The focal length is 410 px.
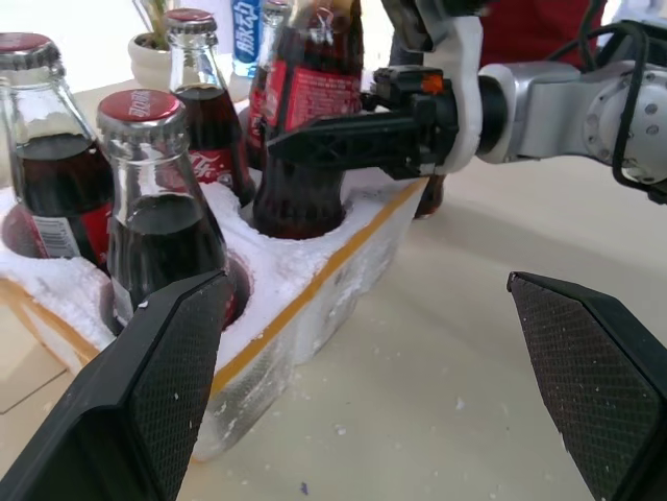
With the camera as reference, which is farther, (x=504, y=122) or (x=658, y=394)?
(x=504, y=122)

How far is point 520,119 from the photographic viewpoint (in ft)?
0.792

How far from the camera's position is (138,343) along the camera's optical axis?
66mm

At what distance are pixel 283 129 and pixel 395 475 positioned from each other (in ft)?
0.643

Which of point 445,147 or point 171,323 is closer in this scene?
point 171,323

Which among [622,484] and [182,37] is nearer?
[622,484]

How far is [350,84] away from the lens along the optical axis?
0.202 m

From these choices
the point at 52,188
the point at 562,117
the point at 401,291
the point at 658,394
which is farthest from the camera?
the point at 401,291

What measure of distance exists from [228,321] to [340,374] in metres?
0.111

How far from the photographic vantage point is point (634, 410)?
6.1cm

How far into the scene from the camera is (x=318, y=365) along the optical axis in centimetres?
27.5

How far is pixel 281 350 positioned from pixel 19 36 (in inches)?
7.11

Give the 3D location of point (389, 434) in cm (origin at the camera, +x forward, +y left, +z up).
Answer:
(24.4, -3.4, -10.8)

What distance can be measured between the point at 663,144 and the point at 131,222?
0.270 metres

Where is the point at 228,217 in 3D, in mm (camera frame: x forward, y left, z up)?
(235, 59, 20)

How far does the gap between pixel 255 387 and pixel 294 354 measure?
0.140 feet

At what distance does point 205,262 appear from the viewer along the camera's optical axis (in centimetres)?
17.0

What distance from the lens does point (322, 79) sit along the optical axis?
197mm

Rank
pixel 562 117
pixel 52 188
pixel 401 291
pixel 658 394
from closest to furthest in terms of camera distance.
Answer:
pixel 658 394 → pixel 52 188 → pixel 562 117 → pixel 401 291

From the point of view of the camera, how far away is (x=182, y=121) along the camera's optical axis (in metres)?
0.143

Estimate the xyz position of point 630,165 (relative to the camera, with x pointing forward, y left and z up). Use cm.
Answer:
(24.0, -17.7, 5.2)

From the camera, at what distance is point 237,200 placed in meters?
0.255
